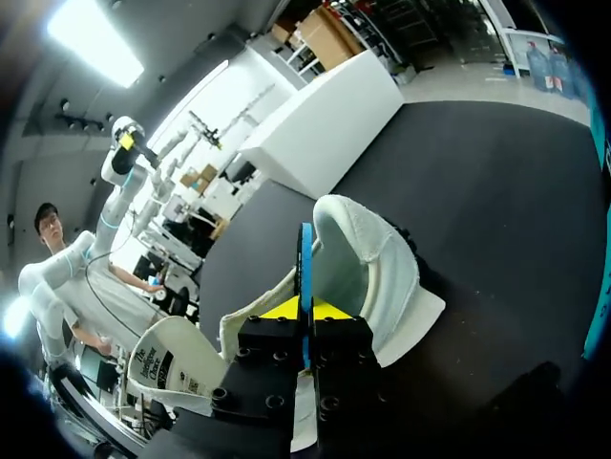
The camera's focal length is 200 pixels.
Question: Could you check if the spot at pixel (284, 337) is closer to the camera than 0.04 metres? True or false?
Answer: False

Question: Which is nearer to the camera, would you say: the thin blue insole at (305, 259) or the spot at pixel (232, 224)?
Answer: The thin blue insole at (305, 259).

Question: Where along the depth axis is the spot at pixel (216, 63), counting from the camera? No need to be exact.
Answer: Somewhere near 3.2 metres.

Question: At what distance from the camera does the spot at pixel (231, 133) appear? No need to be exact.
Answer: That's 3.8 metres.

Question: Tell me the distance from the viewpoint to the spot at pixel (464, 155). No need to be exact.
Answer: Depth: 0.2 metres.

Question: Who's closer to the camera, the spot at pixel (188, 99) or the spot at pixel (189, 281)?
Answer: The spot at pixel (189, 281) is nearer.

